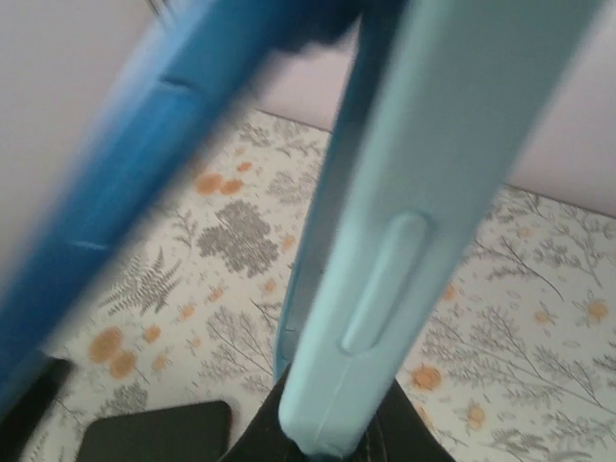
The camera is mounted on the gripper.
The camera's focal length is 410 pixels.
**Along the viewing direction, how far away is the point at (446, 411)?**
307 mm

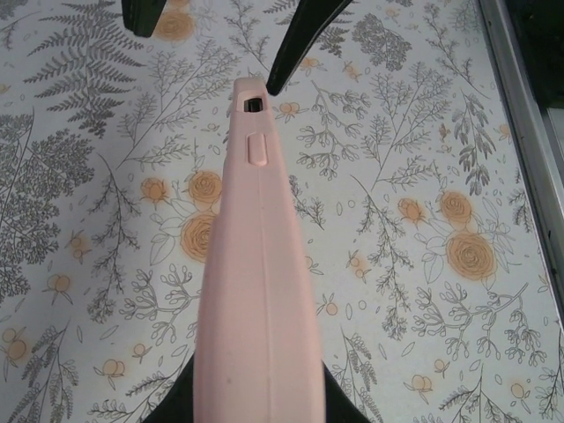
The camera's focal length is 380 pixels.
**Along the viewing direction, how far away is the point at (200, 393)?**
54 mm

